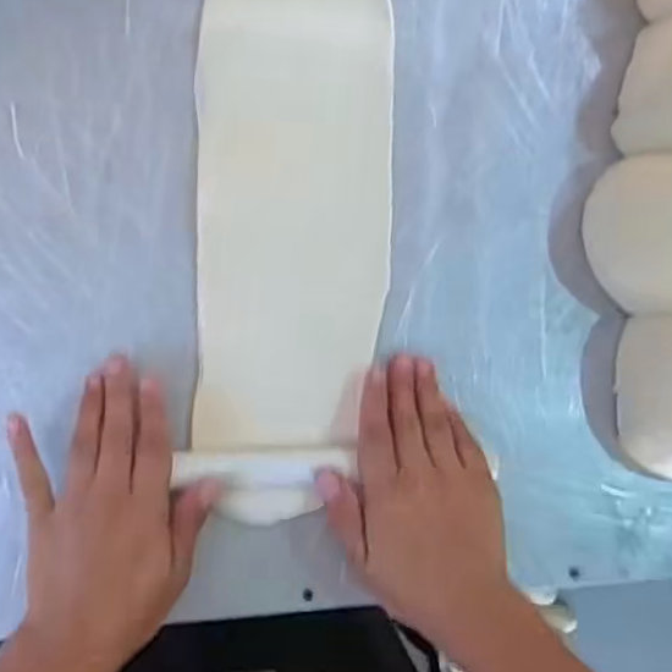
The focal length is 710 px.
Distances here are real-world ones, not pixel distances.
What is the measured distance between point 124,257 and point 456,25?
0.259 metres

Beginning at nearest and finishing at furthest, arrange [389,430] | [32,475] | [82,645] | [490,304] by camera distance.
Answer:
[82,645] < [32,475] < [389,430] < [490,304]

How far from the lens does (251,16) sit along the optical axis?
43.5 cm

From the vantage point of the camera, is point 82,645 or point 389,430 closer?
point 82,645

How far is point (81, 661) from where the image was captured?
342 millimetres

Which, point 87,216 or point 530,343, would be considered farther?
point 530,343

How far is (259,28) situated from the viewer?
0.437m

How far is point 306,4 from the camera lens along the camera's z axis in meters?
0.442

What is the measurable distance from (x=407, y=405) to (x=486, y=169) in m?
0.161

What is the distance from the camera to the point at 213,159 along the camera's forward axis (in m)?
0.432

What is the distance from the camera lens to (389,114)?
452 millimetres

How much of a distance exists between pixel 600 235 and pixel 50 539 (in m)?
0.377

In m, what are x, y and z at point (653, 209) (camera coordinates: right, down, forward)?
(0.196, -0.079, 0.455)

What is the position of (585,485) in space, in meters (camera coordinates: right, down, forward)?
(0.157, 0.095, 0.464)

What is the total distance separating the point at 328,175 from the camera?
0.449 metres

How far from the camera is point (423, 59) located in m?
0.458

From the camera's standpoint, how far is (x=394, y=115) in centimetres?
45.2

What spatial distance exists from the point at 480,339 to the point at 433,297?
0.041 metres

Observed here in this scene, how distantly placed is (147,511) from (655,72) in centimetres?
41.4

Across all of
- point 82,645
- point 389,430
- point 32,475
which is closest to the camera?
point 82,645

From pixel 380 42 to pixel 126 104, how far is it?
0.540 feet

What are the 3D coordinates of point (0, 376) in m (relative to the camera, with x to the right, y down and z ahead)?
(-0.202, 0.024, 0.414)

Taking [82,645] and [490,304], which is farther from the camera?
[490,304]
